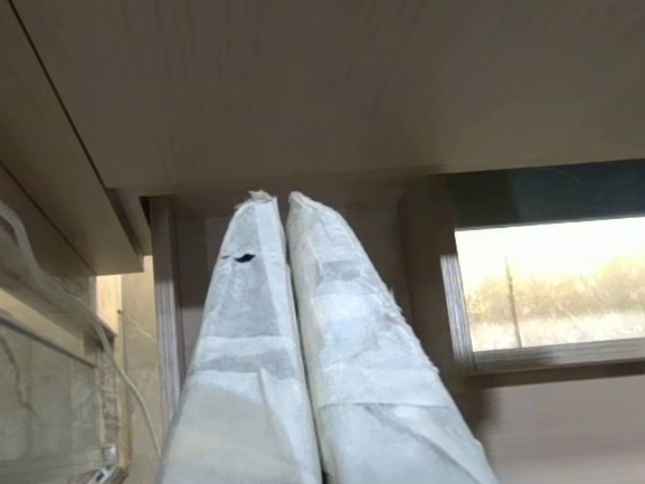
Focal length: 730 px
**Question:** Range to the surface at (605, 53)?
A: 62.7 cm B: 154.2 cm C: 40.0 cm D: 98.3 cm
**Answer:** C

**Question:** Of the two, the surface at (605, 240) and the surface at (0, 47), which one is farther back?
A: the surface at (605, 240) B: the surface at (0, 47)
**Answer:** A

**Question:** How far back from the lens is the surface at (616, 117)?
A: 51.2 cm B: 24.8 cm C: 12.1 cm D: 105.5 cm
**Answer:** A

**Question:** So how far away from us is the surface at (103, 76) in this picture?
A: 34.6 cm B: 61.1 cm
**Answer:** A

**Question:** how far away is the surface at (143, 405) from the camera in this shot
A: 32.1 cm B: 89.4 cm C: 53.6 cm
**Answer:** B

